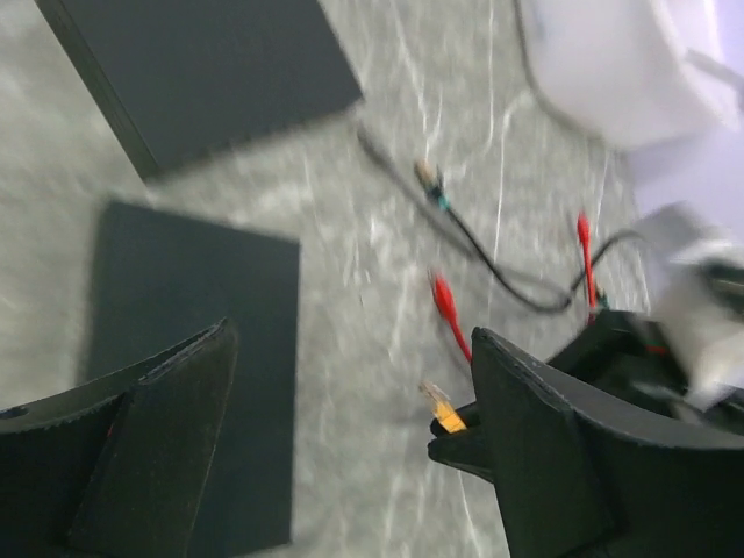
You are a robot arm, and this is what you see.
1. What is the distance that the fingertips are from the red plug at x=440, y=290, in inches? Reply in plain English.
Distance from the fingertips to the red plug at x=440, y=290: 8.4 in.
